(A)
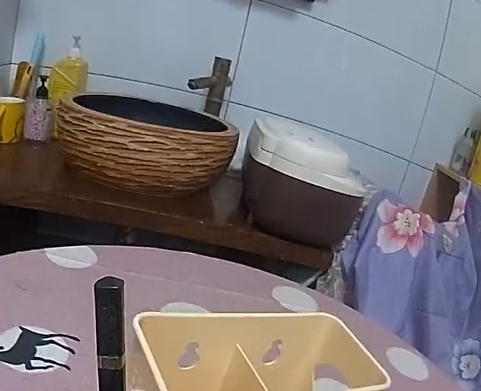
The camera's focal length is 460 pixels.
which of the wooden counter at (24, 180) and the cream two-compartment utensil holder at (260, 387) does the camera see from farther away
the wooden counter
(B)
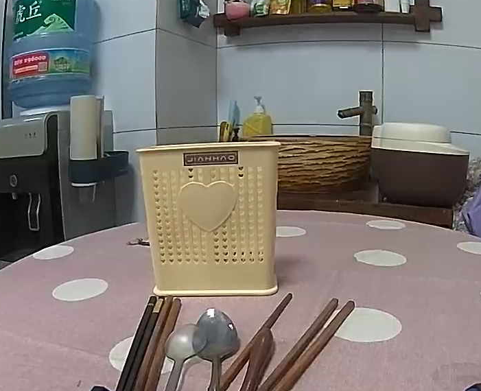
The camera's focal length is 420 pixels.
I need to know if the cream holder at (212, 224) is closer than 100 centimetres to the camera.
yes
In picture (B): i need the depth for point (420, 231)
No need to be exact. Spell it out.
sixty-eight centimetres
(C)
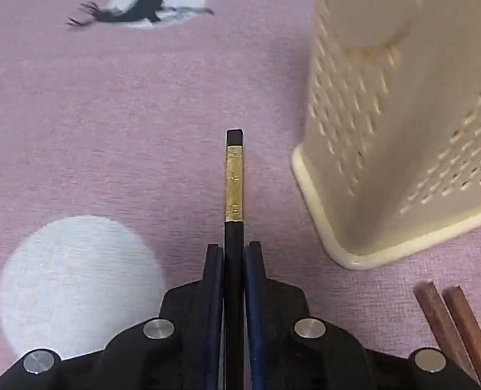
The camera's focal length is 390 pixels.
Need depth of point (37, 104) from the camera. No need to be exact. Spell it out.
nineteen centimetres
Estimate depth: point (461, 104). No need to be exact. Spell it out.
seven centimetres
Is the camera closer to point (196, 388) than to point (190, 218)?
yes
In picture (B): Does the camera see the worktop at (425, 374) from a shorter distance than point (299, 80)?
yes
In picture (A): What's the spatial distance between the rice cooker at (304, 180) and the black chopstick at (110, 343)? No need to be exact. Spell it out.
seventy-two centimetres
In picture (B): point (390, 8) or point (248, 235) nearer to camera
point (248, 235)
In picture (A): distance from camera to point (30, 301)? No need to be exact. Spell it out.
forty-five centimetres
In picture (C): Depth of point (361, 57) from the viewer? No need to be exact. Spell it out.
nine centimetres
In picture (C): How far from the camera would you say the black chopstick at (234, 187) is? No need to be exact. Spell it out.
fourteen centimetres
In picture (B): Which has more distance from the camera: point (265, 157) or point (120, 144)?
point (120, 144)
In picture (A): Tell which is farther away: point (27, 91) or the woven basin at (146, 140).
point (27, 91)
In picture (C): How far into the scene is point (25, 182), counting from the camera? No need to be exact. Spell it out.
sixteen centimetres
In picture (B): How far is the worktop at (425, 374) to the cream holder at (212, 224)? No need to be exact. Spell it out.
twenty-five centimetres
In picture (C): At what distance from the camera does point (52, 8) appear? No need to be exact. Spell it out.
twenty-five centimetres
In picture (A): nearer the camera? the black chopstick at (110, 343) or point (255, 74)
the black chopstick at (110, 343)
